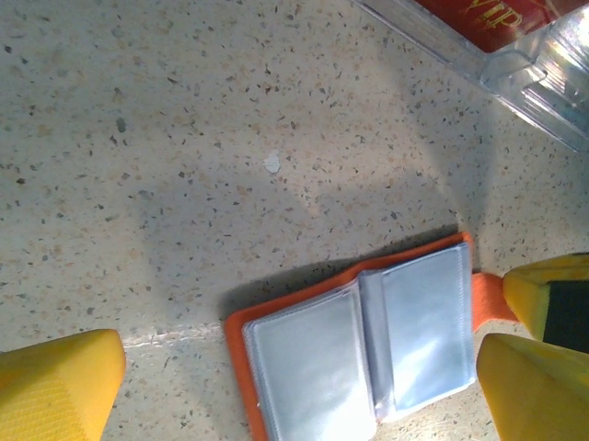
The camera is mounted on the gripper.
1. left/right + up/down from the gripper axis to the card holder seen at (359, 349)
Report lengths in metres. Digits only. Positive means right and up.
[0.031, -0.070]
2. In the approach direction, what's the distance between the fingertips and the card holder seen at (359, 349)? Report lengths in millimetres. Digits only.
66
